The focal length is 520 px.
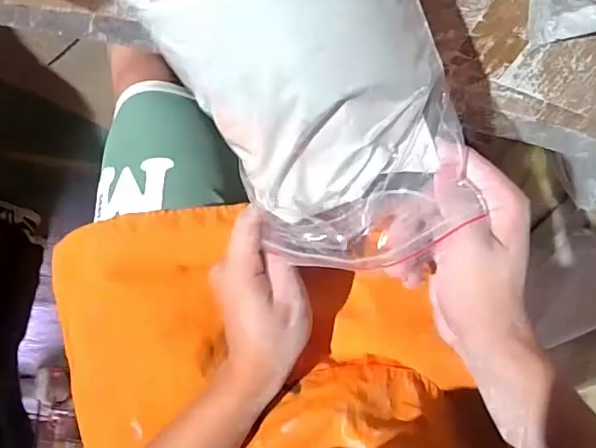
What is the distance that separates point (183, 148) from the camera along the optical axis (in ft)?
1.568

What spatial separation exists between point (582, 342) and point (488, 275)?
80.1 cm

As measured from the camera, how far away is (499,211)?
0.946 ft

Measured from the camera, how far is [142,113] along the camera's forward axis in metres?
0.492

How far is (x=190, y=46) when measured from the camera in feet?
0.842

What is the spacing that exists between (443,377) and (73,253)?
0.347 m

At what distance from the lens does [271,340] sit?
35.9 centimetres

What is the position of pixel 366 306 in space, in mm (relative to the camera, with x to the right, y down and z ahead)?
(55, 66, 416)

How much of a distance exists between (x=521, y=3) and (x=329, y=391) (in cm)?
32.2

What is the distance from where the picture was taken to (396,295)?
0.414m

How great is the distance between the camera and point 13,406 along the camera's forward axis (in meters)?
1.492

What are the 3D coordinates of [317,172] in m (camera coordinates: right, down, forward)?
(0.012, -0.030, 0.309)

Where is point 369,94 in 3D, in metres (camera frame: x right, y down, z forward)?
(0.038, -0.067, 0.268)

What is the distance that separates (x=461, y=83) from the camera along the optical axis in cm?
38.8

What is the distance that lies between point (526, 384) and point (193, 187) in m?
0.325

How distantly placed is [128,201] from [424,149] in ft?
0.912

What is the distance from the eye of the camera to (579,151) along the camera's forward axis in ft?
1.602
